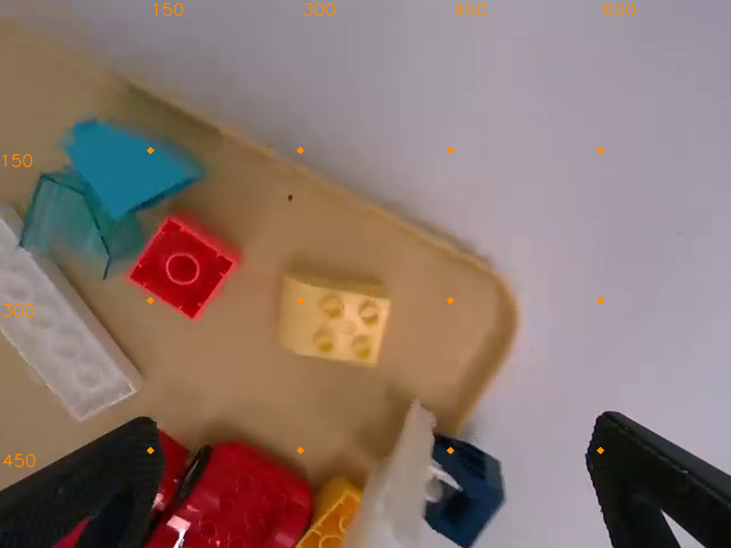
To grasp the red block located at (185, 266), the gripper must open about 3.2cm.
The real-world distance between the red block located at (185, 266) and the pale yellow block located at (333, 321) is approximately 6.6cm.
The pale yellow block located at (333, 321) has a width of 4.7cm.
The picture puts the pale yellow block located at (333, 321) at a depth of 19.8cm.
